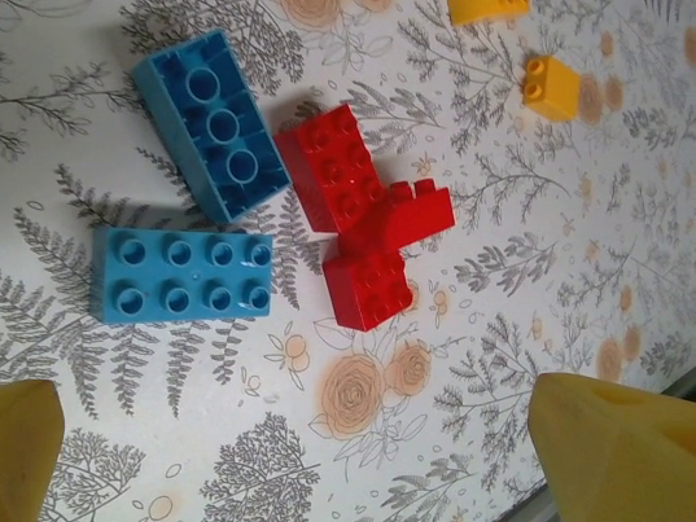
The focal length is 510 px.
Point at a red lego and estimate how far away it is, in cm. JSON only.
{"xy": [337, 184], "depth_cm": 21.2}
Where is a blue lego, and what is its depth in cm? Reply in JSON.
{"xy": [193, 87], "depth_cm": 18.5}
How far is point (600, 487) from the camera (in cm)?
7.5
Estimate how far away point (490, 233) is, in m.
0.305
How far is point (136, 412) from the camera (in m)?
0.186
